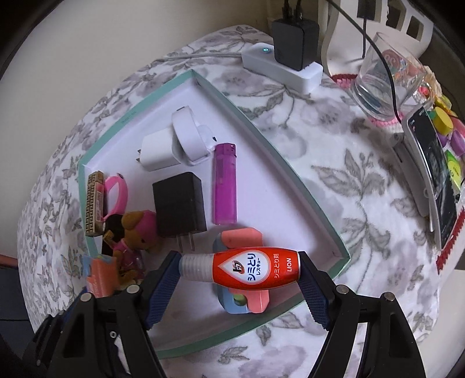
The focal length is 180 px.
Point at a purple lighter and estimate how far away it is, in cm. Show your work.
Pixel: (225, 211)
Opposite edges: (214, 184), (236, 184)
Span in pixels = 236 - 214 = 22 px
Actual span ~ 2.0 cm
Depth = focal length * actual span / span in pixels = 180 * 2.0 / 22 = 16.4 cm
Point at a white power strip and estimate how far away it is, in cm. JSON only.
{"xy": [259, 59], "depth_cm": 18.1}
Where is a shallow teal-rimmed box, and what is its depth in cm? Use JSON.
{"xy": [259, 319], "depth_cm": 12.0}
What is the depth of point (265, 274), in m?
0.096
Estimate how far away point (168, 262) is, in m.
0.097
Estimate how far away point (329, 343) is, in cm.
4.2
